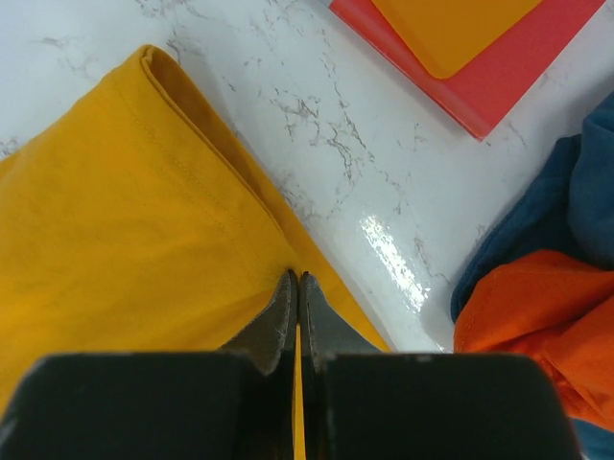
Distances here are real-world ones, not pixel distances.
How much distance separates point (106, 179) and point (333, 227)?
106mm

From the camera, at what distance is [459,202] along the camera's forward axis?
0.594 ft

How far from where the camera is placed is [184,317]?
0.596 ft

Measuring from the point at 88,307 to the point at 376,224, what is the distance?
14.7 cm

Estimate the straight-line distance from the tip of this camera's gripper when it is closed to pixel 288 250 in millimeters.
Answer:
21

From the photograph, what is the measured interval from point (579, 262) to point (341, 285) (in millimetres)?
103

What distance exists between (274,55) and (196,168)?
2.60 inches

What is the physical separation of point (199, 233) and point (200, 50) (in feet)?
0.284

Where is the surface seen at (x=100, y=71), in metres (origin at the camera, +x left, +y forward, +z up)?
(0.098, 0.178, 0.077)

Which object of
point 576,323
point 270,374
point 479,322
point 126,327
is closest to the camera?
point 270,374

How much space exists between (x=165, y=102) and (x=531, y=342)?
0.184 meters

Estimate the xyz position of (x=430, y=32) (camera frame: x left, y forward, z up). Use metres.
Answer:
(-0.051, 0.153, 0.082)

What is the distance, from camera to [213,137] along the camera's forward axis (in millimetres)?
172

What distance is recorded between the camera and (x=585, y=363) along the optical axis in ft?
0.442

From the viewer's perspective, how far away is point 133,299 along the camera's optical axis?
0.181 m

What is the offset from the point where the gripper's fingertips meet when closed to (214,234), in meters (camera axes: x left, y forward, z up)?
(0.040, 0.023, 0.019)

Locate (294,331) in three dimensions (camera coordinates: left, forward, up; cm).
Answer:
(0.3, 9.1, -2.4)

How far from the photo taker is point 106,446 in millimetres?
29

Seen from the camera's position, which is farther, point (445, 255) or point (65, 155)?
point (445, 255)

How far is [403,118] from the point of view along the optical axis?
0.177 meters

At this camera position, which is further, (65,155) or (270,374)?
(65,155)

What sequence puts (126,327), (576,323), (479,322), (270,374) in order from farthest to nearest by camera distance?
(126,327)
(479,322)
(576,323)
(270,374)

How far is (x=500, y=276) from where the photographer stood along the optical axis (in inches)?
6.51

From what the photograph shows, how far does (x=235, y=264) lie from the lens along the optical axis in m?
0.175

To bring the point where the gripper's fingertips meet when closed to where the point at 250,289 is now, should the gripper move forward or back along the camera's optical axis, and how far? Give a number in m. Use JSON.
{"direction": "forward", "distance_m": 0.027}

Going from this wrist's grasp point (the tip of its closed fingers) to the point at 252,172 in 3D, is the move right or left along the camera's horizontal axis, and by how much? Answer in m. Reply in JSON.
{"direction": "left", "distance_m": 0.023}
